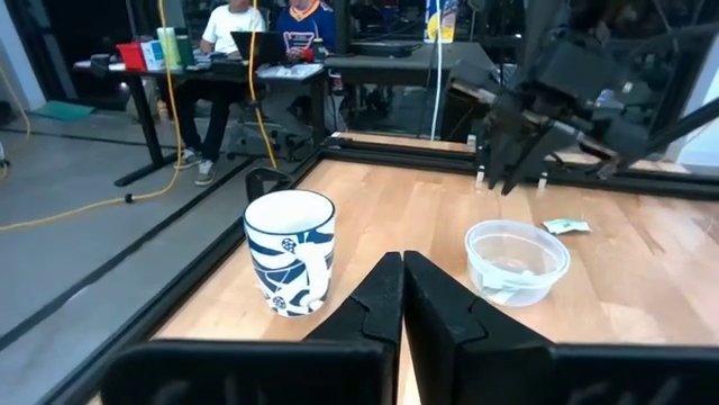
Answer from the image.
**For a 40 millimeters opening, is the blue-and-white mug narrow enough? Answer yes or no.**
no

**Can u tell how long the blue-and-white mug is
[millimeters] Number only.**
127

